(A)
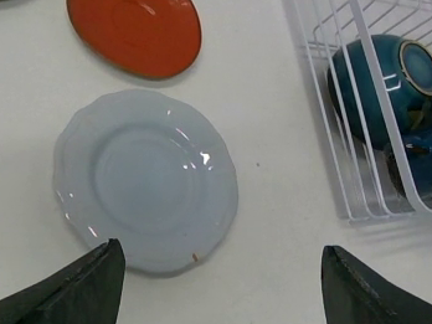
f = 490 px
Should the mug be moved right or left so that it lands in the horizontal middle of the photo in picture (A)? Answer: left
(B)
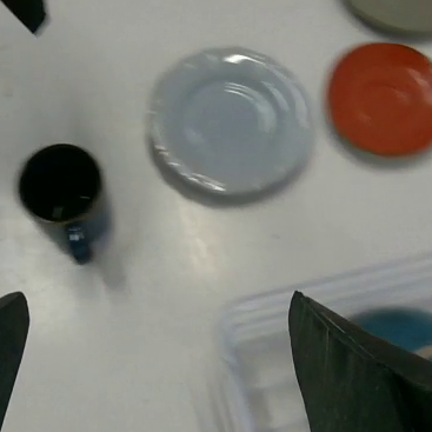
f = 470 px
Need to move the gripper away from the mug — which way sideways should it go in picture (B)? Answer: right
